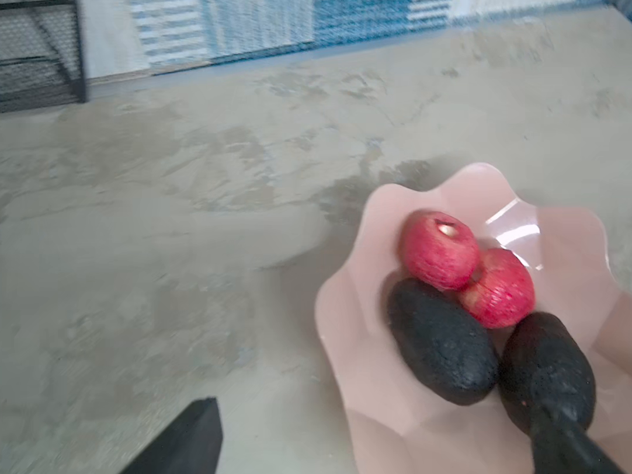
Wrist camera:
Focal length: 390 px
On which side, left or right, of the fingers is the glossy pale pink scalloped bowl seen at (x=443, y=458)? Right!
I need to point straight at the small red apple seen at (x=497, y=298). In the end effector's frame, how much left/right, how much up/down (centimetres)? To line the gripper up with the small red apple seen at (x=497, y=298) in its own frame, it should move 9.4 cm right and 10.1 cm down.
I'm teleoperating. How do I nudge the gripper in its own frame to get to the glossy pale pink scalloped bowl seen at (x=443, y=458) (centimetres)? You'd move 4.8 cm right, 16.5 cm down and 9.4 cm forward.
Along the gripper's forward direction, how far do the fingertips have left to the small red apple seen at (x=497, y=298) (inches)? Approx. 6.5 in.
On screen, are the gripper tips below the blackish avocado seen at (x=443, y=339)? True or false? True.
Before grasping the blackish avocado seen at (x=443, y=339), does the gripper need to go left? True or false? False
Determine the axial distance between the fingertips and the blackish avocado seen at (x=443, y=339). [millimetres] That'd be 134 mm.
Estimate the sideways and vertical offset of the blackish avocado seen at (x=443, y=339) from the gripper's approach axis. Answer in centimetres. The sideways and vertical offset from the gripper's axis to the blackish avocado seen at (x=443, y=339) is 5.0 cm right and 10.8 cm down.
